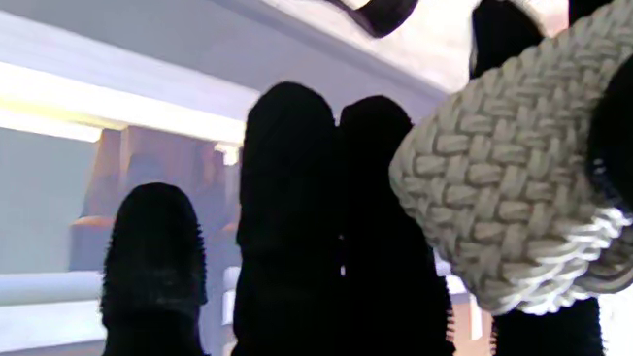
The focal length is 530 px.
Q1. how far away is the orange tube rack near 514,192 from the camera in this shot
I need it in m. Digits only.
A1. No orange tube rack visible.

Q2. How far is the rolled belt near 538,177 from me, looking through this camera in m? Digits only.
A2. 0.08

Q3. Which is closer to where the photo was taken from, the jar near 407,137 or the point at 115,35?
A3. Not in this picture.

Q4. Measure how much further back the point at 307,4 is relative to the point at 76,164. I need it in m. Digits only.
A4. 0.12

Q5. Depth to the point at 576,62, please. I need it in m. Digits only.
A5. 0.08

